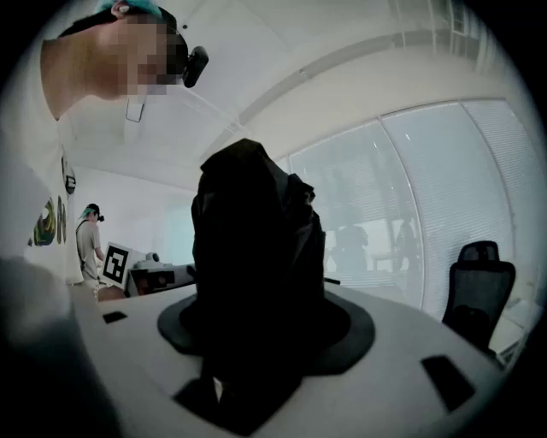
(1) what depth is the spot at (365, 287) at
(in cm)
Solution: Around 90.2 centimeters.
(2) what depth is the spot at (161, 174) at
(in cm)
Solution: Around 225.9 centimeters.
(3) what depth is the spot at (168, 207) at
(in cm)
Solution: Around 227.2 centimeters.
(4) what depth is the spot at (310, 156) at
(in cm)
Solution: Around 139.4 centimeters.
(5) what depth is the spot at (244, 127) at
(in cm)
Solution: Around 215.8 centimeters.
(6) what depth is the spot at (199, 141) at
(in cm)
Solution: Around 225.8 centimeters.
